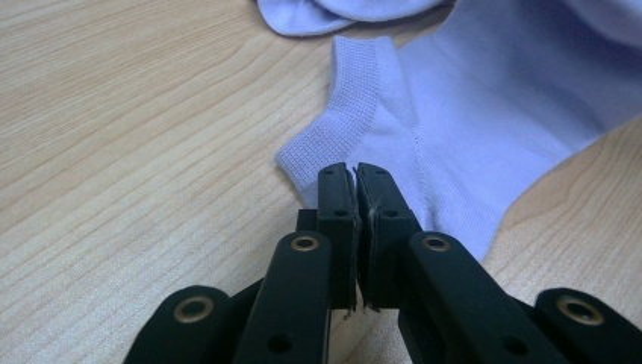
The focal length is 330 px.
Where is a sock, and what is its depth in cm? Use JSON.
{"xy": [464, 109], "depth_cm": 12.3}
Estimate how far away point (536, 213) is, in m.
0.115
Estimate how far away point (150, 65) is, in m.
0.142
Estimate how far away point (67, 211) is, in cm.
10.8
